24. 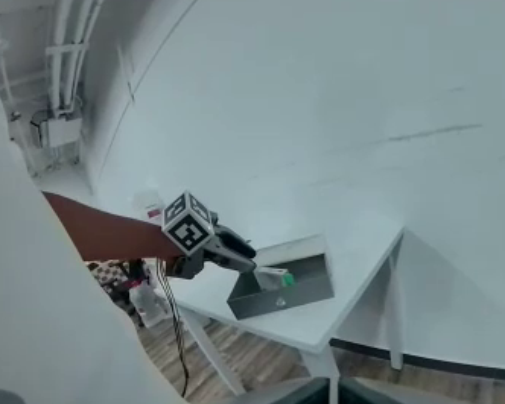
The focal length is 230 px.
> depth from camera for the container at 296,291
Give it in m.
0.443 m.
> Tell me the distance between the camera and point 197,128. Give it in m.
1.385 m.
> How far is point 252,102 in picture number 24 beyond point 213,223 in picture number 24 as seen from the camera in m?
0.564 m.
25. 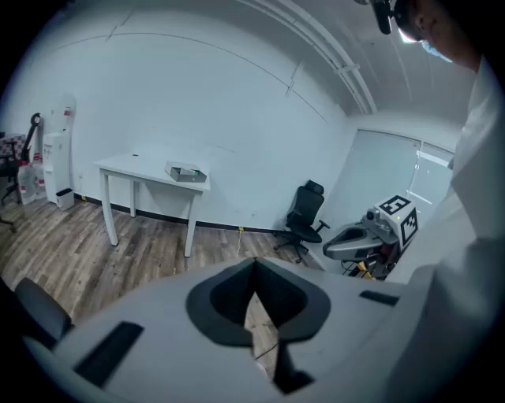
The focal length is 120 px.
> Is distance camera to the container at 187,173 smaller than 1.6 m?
Yes.
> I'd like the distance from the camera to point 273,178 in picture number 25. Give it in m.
1.542 m.
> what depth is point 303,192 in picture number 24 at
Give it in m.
0.941 m.
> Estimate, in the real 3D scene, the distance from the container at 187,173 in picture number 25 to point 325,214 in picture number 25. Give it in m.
1.968 m.
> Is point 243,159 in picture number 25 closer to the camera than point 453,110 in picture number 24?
No.
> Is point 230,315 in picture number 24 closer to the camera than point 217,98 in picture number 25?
Yes.
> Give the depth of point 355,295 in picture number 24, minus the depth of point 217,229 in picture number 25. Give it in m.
-1.137 m.
